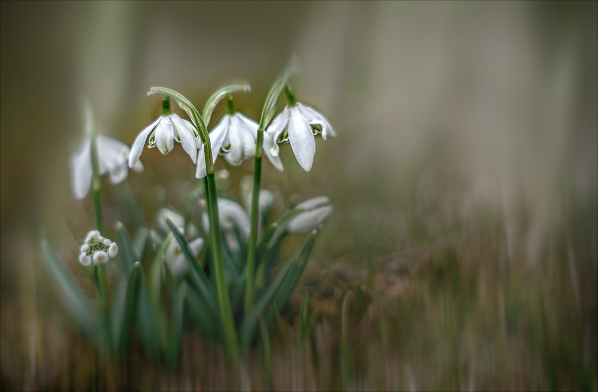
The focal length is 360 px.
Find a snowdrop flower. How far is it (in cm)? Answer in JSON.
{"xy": [296, 132], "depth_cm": 12.1}
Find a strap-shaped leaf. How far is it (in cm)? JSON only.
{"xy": [278, 289], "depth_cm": 14.7}
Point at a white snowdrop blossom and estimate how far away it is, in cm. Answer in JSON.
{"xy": [105, 162], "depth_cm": 15.8}
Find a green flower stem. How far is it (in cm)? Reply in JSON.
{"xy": [212, 221], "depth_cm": 13.0}
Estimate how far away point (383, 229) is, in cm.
22.5
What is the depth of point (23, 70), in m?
0.22
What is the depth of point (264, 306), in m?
0.14
